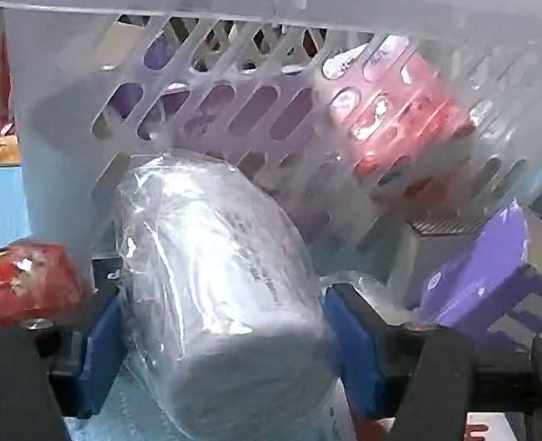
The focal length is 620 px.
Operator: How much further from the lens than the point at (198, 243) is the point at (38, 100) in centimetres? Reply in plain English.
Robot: Roughly 6.9 cm farther from the camera.
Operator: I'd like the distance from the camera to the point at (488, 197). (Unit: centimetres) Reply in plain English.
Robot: Roughly 29.0 cm.
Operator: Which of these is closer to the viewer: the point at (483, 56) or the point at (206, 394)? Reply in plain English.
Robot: The point at (206, 394) is closer.
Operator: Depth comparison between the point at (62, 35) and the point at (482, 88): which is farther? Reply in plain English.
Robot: The point at (482, 88) is more distant.
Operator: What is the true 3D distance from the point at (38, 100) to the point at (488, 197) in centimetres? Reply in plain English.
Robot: They're about 20.8 cm apart.
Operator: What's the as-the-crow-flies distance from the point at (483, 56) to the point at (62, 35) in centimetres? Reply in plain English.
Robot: Around 16.7 cm, point to point.
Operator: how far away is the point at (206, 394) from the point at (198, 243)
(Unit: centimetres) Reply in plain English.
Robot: They're about 3.6 cm apart.
